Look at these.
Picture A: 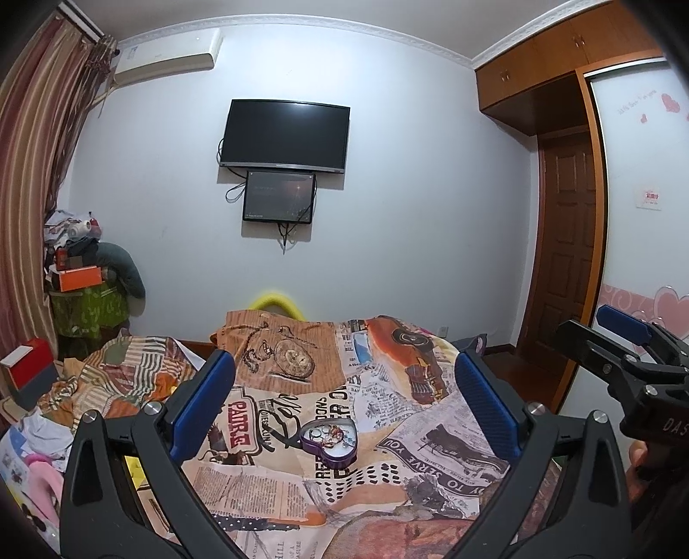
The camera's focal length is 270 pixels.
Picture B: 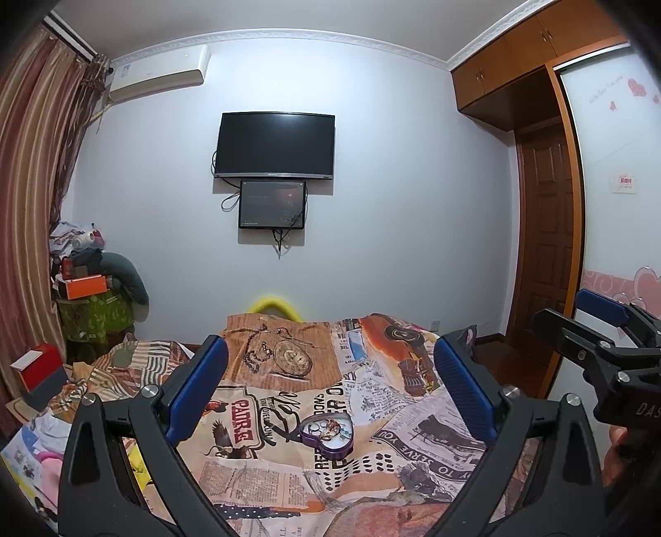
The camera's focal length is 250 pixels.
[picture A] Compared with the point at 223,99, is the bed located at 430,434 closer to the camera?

Yes.

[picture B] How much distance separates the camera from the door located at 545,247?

Approximately 151 cm.

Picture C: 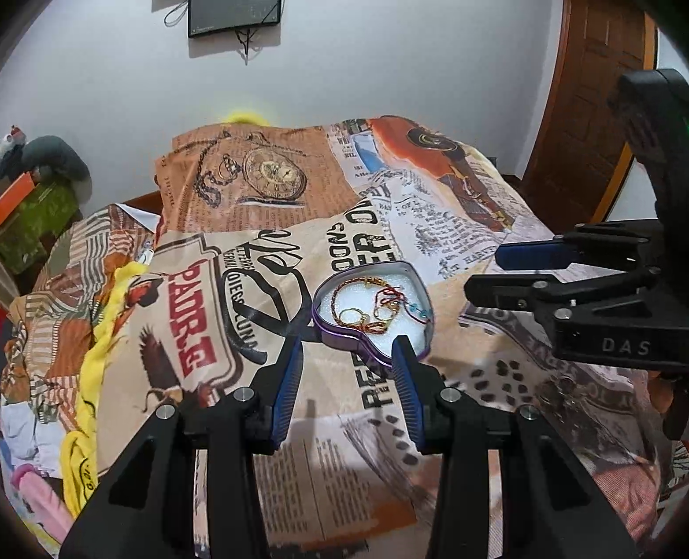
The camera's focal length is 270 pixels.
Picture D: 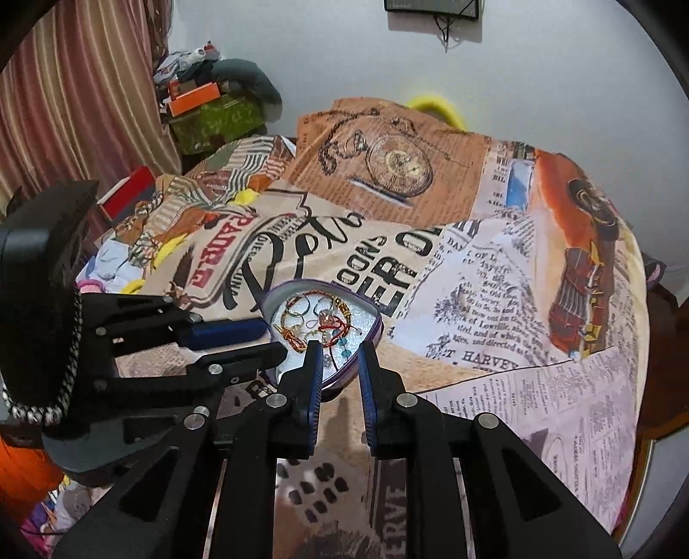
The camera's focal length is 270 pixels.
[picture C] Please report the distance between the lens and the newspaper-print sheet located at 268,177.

Approximately 46 cm.

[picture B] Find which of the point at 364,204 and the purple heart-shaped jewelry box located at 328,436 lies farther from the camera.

The point at 364,204.

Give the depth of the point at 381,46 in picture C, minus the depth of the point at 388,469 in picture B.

67 cm.

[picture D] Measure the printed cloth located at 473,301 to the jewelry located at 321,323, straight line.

Approximately 15 cm.

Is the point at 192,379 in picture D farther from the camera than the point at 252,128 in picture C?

No.

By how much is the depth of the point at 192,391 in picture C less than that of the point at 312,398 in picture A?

40 cm.

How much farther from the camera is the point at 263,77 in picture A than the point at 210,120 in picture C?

28 cm.

